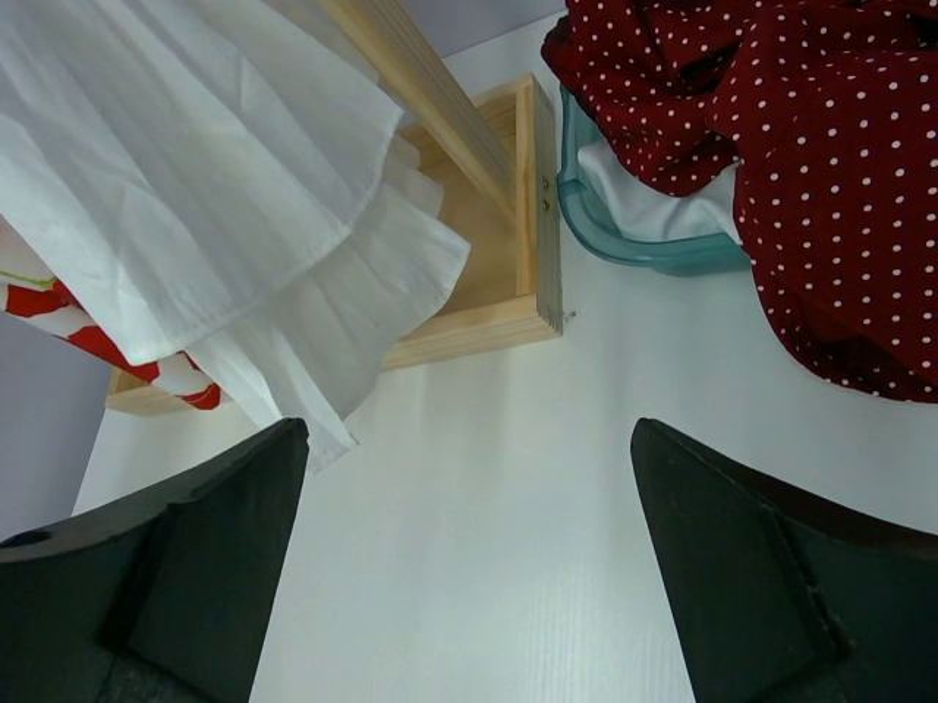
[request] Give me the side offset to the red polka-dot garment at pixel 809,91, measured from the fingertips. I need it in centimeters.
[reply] Probably 15.7 cm right.
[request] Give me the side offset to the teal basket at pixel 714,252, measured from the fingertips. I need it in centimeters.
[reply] Probably 14.7 cm right.
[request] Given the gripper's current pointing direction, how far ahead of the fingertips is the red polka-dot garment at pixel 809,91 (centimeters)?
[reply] I'd say 18.1 cm.
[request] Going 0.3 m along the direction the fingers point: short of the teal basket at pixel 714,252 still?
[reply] no
